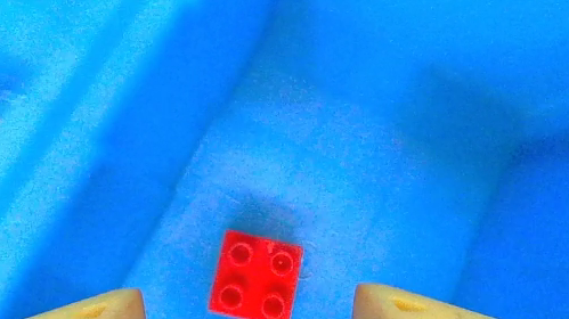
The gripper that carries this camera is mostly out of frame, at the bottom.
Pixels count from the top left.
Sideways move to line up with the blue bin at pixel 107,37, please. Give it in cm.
left 3.0 cm
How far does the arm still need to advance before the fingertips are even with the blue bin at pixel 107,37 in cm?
2.3 cm
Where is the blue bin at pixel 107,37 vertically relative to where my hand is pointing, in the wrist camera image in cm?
up 5.2 cm
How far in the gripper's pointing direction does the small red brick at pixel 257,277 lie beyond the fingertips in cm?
6.4 cm
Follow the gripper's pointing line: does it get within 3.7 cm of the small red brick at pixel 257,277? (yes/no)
no
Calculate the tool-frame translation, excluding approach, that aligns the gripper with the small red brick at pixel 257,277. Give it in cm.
right 0.4 cm and down 5.0 cm
